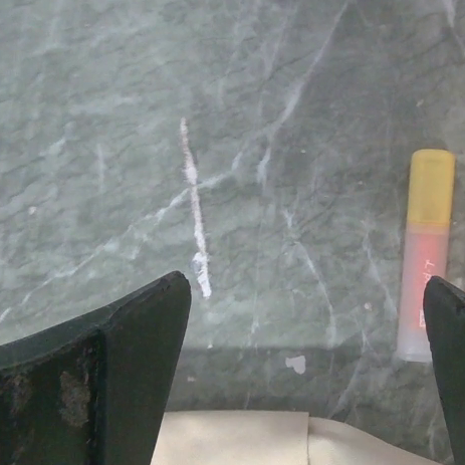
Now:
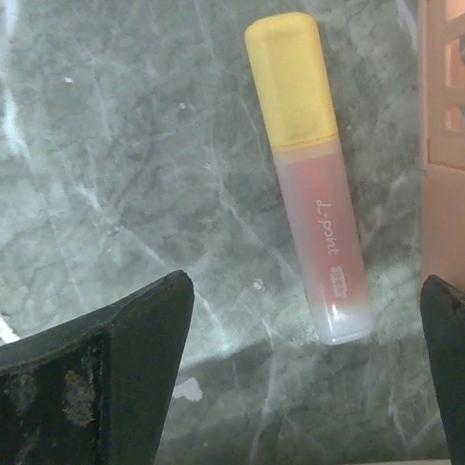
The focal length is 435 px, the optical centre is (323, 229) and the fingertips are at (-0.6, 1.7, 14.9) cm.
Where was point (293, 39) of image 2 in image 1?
[440, 165]
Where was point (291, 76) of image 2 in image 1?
[433, 184]
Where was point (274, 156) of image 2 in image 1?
[407, 226]
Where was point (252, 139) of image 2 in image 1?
[395, 212]
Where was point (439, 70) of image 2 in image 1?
out of view
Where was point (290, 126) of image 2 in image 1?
[423, 211]
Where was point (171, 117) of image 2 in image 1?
[351, 186]
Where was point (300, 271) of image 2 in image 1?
[399, 305]
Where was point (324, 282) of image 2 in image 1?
[413, 317]
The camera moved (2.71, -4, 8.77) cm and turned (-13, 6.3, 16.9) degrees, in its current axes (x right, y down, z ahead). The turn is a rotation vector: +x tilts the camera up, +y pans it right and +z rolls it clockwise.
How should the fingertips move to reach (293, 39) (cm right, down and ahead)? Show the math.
In image 1: (440, 165)
Lens distortion: small
With the camera's turn undone = (440, 165) rotated by (13, -6.3, -16.9) degrees = (357, 36)
Shift in x = 357 - 293 = 64 px
Pixels from centre = 357 - 323 = 34 px
Depth = (focal length * move right - pixels from centre * move ahead) / shift = (435 * 2.71 - 34 * 8.77) / 64 = (1178.85 - 298.18) / 64 = 880.67 / 64 = 13.8 cm
Right of the camera = (x - centre x) * depth / focal length = (293 - 323) * 13.8 / 435 = -1.0 cm
Down from the camera = (y - centre y) * depth / focal length = (39 - 229) * 13.8 / 435 = -6.0 cm
Offset = (right, down, depth) - fingertips = (-1.0, -6.0, 13.8) - (-0.6, 1.7, 14.9) = (-0.4, -7.7, -1.1) cm
Between the fingers? no
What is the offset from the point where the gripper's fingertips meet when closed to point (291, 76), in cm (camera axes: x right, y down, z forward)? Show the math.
In image 1: (433, 184)
Lens distortion: small
With the camera's turn undone = (433, 184) rotated by (13, -6.3, -16.9) degrees = (355, 58)
Shift in x = 355 - 291 = 64 px
Pixels from centre = 355 - 323 = 32 px
Depth = (focal length * move right - pixels from centre * move ahead) / shift = (435 * 2.71 - 32 * 8.77) / 64 = (1178.85 - 280.64) / 64 = 898.21 / 64 = 14.0 cm
Right of the camera = (x - centre x) * depth / focal length = (291 - 323) * 14.0 / 435 = -1.0 cm
Down from the camera = (y - centre y) * depth / focal length = (76 - 229) * 14.0 / 435 = -4.9 cm
Offset = (right, down, depth) - fingertips = (-1.0, -4.9, 14.0) - (-0.6, 1.7, 14.9) = (-0.4, -6.6, -0.9) cm
Between the fingers? no
